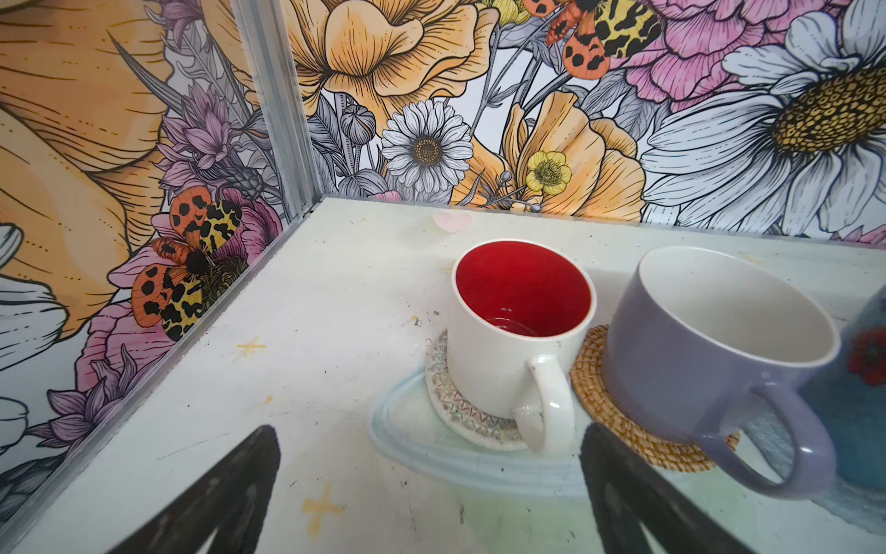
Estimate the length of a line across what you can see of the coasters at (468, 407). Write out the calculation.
Physical size ≈ 8.0 cm
Opposite edges: (427, 354), (501, 450)
Size in pixels = √((501 − 427)² + (450 − 354)²) = 121 px
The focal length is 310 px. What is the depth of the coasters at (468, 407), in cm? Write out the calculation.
Distance = focal length × physical size / size in pixels = 310 × 8.0 / 121 = 20.5 cm
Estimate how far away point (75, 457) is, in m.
0.233
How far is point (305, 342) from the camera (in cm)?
26.0
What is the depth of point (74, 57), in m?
0.216
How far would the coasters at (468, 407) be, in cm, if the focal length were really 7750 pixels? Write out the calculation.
Distance = focal length × physical size / size in pixels = 7750 × 8.0 / 121 = 512.4 cm
